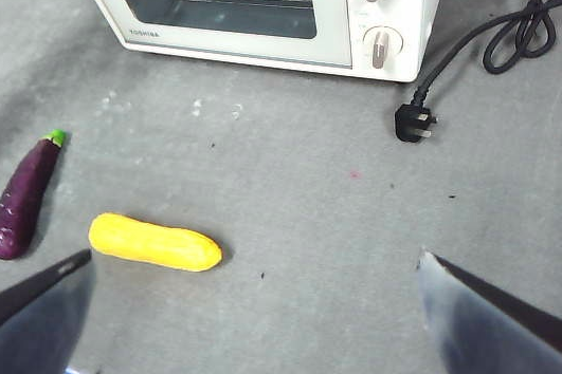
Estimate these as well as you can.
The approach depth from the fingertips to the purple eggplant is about 0.318 m.
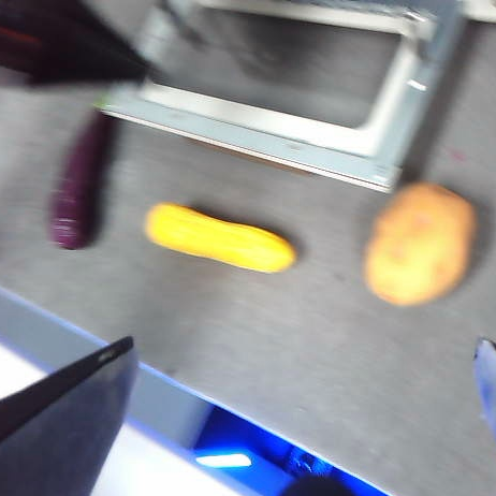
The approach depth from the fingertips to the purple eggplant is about 0.323 m.
